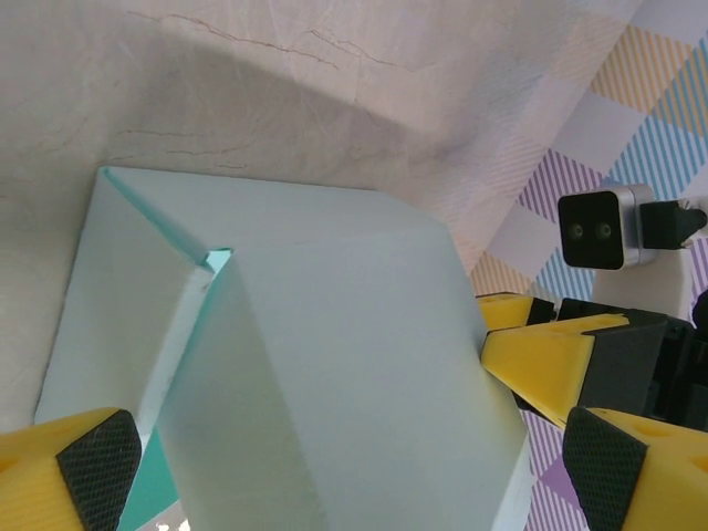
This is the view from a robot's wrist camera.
what's the side-to-side gap from the fingers to the box @ (332, 331)
Use mm. No need to be exact.
left 5 mm
Is the gripper going to be short of the box @ (332, 331) even after moving 9.9 mm in the direction it points?
yes
Identify whether the end effector should move up or down in the wrist image to point at the box @ (332, 331).
up
